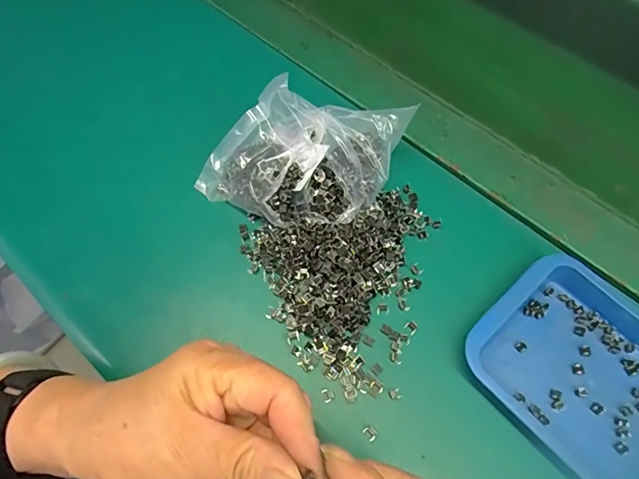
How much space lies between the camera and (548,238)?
353mm

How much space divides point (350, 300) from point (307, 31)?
30.4cm

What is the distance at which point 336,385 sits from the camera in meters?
0.307

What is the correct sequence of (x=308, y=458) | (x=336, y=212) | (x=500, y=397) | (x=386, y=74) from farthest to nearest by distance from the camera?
1. (x=386, y=74)
2. (x=336, y=212)
3. (x=500, y=397)
4. (x=308, y=458)

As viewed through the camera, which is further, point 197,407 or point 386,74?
point 386,74

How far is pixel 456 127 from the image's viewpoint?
1.316 ft

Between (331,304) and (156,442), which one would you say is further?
(331,304)

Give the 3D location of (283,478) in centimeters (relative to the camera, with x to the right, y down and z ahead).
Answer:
(-1.4, 9.4, 17.6)

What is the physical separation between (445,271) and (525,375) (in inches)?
3.58

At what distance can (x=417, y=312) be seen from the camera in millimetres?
331

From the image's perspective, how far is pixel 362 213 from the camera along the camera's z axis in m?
0.348

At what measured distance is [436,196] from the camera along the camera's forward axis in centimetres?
37.4

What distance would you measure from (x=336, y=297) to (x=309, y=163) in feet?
0.369

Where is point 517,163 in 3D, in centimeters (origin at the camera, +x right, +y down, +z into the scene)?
(16.8, -6.5, 37.9)

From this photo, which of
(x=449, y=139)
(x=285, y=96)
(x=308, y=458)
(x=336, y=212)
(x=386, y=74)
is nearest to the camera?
(x=308, y=458)

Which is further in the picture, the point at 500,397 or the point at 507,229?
the point at 507,229

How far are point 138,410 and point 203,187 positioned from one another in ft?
0.702

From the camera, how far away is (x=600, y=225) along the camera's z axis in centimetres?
35.9

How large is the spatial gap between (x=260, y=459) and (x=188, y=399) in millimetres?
39

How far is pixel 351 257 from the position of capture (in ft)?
1.086

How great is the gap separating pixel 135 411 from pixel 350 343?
0.160 metres

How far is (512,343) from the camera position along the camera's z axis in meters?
0.318

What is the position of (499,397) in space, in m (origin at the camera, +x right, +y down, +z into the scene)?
(0.116, 0.101, 0.287)
